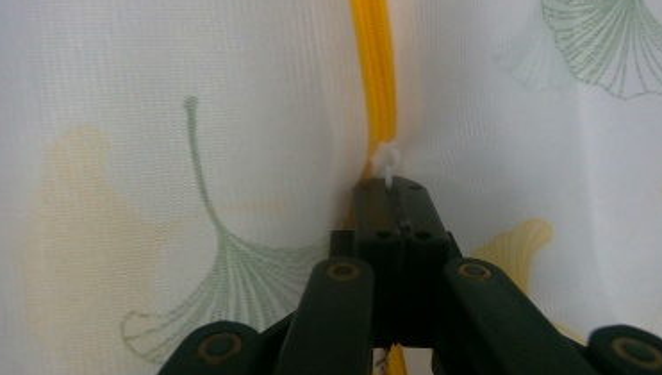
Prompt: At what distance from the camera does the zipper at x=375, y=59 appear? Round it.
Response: 10 centimetres

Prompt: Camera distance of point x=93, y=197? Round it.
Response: 10 centimetres

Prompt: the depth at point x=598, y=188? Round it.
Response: 13 centimetres

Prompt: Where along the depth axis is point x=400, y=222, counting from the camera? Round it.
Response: 8 centimetres

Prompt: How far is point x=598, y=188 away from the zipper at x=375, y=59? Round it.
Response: 9 centimetres

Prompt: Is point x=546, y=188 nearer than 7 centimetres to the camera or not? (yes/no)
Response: no

